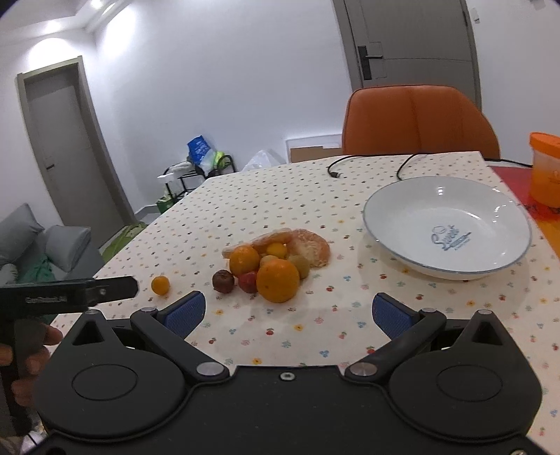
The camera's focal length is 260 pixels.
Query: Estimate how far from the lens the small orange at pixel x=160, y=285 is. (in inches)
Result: approx. 11.5 in
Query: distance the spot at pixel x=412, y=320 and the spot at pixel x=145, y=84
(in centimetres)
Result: approx. 254.6 cm
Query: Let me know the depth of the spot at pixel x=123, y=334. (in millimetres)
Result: approx. 73 mm
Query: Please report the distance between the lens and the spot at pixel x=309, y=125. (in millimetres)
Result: approx. 1696 mm
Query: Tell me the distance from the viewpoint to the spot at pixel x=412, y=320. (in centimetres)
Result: approx. 8.9 cm
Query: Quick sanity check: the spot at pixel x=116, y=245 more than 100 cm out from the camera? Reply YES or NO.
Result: YES
